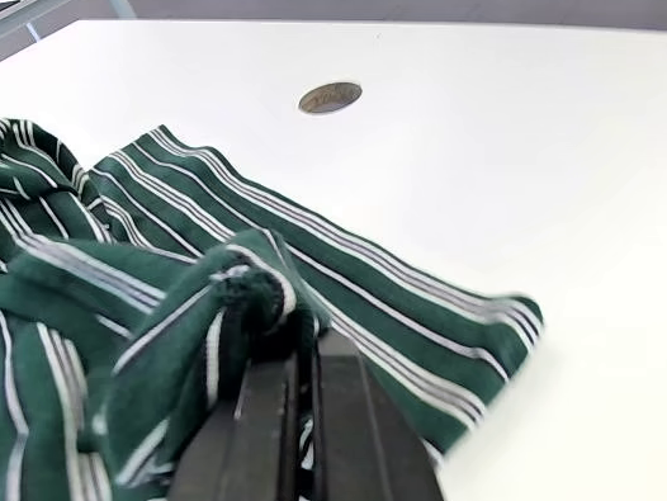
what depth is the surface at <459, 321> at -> 17.3 centimetres
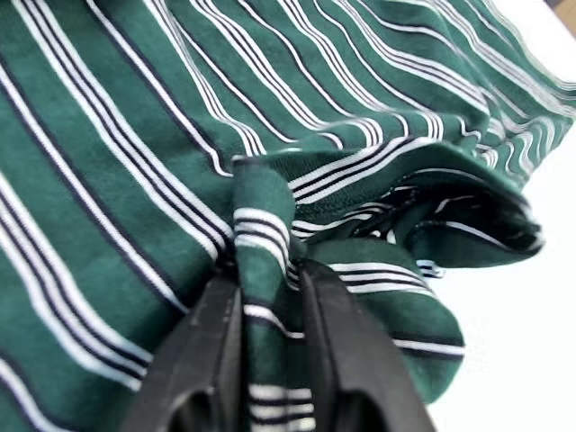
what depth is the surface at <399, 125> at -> 14.3 centimetres
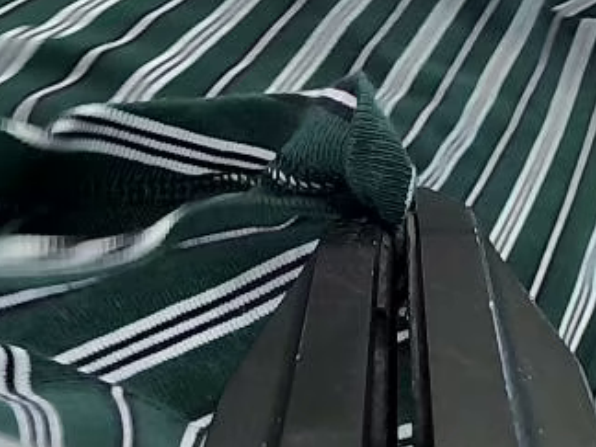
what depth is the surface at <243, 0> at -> 24.8 centimetres
